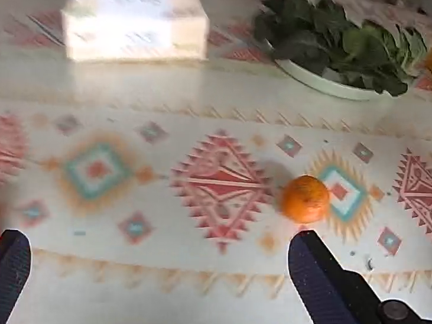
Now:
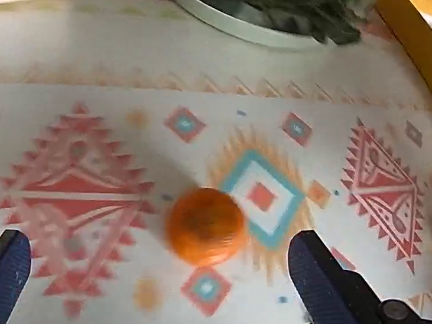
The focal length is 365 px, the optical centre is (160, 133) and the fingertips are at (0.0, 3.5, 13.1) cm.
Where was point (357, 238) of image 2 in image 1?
[403, 224]
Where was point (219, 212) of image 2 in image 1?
[314, 188]
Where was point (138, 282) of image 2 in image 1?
[263, 233]
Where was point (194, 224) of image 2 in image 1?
[298, 192]
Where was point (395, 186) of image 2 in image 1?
out of view
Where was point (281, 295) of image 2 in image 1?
[351, 250]
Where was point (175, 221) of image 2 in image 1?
[286, 198]
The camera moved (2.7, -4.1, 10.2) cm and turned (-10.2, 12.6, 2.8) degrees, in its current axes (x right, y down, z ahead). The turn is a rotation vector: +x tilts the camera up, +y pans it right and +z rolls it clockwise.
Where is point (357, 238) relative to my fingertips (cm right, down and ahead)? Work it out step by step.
In image 1: (403, 224)
Lens distortion: significant, but it mostly cancels in the depth
Corrected for the turn = (403, 224) rotated by (10.2, -12.6, -2.8) degrees = (298, 142)
Disparity in y = 142 - 238 = -96 px
Pixels from centre = 142 - 133 = 9 px
Depth = (focal length * move down - pixels from centre * move ahead) / disparity = (365 * (-4.1) - 9 * 10.2) / (-96) = (-1496.5 - 91.8) / (-96) = -1588.3 / (-96) = 16.5 cm
Right of the camera ≈ 10.3 cm
Down from the camera ≈ 5.5 cm
From the fingertips = (right, down, depth) - fingertips = (10.3, 5.5, 16.5) - (0.0, 3.5, 13.1) = (10.3, 2.0, 3.4) cm
Would closing now pinch that exact spot? no
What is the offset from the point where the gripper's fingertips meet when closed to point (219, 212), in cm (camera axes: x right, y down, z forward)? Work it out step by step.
In image 1: (314, 188)
Lens distortion: significant, but it mostly cancels in the depth
Corrected for the turn = (314, 188) rotated by (10.2, -12.6, -2.8) degrees = (226, 116)
Disparity in y = 116 - 212 = -96 px
Pixels from centre = 116 - 133 = -17 px
Depth = (focal length * move down - pixels from centre * move ahead) / disparity = (365 * (-4.1) - (-17) * 10.2) / (-96) = (-1496.5 - (-173.4)) / (-96) = -1323.1 / (-96) = 13.8 cm
Right of the camera = (x - centre x) * depth / focal length = (219 - 160) * 13.8 / 365 = 2.2 cm
Down from the camera = (y - centre y) * depth / focal length = (212 - 133) * 13.8 / 365 = 3.0 cm
From the fingertips = (right, down, depth) - fingertips = (2.2, 3.0, 13.8) - (0.0, 3.5, 13.1) = (2.2, -0.5, 0.7) cm
Would closing now pinch that exact spot? maybe
